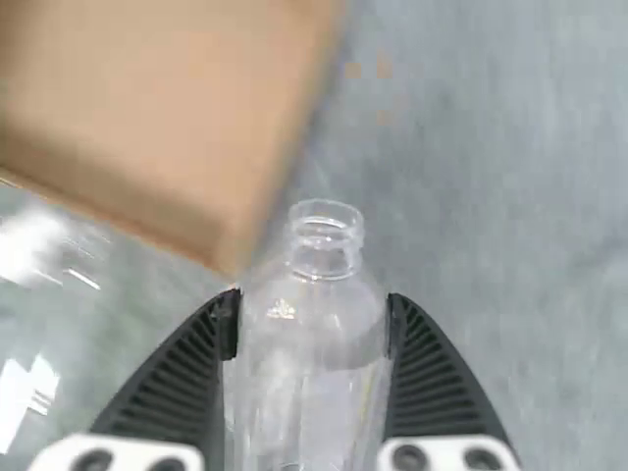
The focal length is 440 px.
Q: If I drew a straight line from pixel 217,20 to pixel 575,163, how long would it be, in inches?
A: 9.7
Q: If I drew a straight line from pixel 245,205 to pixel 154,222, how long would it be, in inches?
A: 2.0
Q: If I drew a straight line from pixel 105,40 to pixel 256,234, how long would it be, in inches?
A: 5.2
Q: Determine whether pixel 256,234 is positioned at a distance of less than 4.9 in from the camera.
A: No.
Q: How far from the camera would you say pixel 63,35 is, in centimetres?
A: 23.4
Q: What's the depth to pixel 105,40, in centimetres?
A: 23.8
